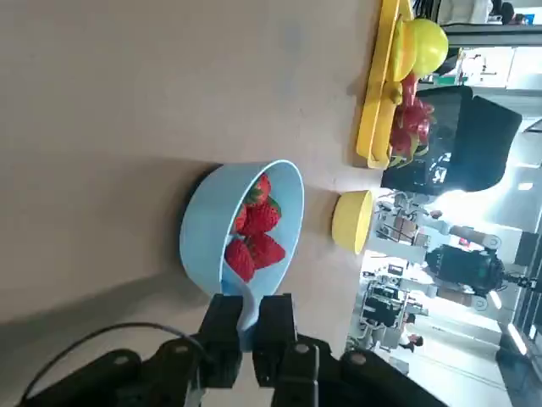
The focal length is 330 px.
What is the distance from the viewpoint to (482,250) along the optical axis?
220.2 cm

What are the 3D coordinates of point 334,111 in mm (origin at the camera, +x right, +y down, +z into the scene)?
(85, -135, 463)

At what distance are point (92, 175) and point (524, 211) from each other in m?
7.27

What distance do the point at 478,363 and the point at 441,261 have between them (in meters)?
5.07

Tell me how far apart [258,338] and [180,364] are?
0.03 meters

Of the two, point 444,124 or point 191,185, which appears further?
point 444,124

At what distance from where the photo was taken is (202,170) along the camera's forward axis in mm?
235

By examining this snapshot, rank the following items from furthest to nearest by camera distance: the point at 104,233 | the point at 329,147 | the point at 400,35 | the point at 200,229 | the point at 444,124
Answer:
the point at 444,124 → the point at 400,35 → the point at 329,147 → the point at 200,229 → the point at 104,233

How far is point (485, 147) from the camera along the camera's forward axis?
1372 mm

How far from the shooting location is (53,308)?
0.16 m

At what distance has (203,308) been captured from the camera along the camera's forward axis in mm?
271

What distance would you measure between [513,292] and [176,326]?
24.361 feet

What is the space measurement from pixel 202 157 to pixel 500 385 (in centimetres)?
735.8

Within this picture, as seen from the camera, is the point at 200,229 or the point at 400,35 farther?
the point at 400,35

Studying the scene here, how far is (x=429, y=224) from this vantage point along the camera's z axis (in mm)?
2403

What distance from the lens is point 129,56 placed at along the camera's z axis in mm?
165

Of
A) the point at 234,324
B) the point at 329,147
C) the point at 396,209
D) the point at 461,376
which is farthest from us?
the point at 461,376

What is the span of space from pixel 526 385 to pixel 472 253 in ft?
16.94

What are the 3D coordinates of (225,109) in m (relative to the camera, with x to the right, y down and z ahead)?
(-0.036, -0.072, 0.244)

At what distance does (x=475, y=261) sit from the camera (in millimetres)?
2181

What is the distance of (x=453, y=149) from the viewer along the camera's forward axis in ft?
4.74

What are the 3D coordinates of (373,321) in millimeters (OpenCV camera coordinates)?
(1835, 2100, 5976)

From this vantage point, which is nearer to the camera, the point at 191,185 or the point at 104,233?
the point at 104,233
